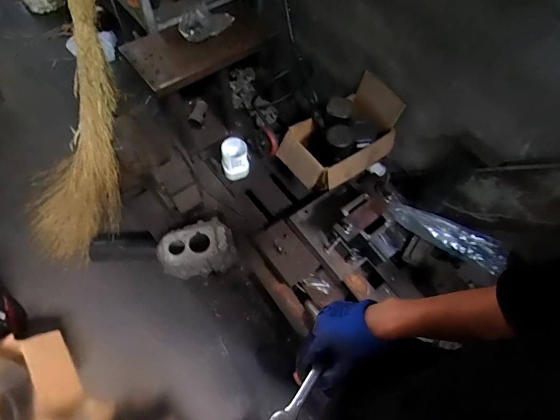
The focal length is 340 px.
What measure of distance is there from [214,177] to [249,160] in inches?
6.70

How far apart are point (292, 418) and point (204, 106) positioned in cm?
140.2

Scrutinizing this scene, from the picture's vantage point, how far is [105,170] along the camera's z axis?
4.183 ft

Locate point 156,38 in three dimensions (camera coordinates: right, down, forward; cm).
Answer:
(-45.5, -63.2, 124.6)

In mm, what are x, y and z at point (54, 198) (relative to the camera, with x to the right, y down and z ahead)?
(-1032, -55, 1547)

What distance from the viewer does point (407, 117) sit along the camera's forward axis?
1.281 meters

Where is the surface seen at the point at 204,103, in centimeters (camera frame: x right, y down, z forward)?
(-34.3, -48.6, 153.5)

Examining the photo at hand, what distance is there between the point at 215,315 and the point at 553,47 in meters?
1.422

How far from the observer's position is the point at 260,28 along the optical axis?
129.3cm

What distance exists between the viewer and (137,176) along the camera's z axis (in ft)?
4.776

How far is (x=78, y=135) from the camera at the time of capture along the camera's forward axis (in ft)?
4.020

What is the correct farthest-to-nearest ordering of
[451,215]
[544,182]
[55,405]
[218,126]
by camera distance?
1. [218,126]
2. [451,215]
3. [55,405]
4. [544,182]

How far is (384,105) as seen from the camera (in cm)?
129.8

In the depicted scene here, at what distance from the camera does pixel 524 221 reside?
3.598 ft

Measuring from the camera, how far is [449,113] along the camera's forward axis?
45.24 inches

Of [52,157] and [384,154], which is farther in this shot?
[52,157]

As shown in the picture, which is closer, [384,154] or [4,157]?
[384,154]

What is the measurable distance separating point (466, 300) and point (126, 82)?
2.079 meters

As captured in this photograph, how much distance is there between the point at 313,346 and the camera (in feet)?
1.443

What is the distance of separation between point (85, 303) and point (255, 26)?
1.260 meters

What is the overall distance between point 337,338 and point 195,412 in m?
0.999

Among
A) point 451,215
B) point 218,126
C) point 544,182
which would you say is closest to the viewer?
point 544,182

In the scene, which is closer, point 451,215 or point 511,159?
point 511,159
